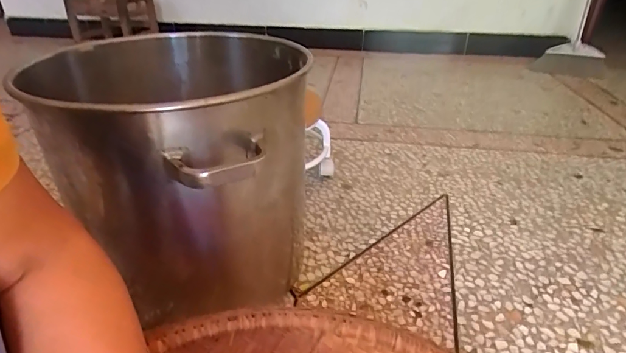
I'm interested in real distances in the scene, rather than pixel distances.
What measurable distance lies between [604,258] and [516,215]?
190mm

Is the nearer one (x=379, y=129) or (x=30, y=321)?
(x=30, y=321)

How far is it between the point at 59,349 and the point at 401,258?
627 millimetres

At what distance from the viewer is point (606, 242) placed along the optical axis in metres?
0.823

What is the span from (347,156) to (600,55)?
1710 mm

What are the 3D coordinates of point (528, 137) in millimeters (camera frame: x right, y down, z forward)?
(712, -128, 1271)

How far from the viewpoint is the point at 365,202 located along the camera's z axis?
3.171 ft

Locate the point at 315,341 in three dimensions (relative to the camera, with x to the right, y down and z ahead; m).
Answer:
(0.003, 0.169, 0.397)

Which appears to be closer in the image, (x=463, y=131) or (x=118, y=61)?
(x=118, y=61)

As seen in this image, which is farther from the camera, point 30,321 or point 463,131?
point 463,131

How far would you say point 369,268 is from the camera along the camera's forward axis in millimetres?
758

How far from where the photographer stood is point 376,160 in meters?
1.189

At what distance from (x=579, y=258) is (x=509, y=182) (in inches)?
11.98

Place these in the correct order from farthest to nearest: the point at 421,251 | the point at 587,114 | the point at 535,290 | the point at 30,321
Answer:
the point at 587,114
the point at 421,251
the point at 535,290
the point at 30,321

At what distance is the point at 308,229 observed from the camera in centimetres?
87.9

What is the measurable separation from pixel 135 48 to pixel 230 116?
1.363ft

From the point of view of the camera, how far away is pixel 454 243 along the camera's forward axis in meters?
0.822

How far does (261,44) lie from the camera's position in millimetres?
747

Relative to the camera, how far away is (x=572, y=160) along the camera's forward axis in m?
1.132

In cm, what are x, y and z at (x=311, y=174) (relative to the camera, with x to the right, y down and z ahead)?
(-0.3, -0.4, 110.0)

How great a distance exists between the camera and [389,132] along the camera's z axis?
1401 mm

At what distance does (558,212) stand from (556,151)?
38.0cm

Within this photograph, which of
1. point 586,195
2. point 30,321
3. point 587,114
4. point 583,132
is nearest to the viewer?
point 30,321
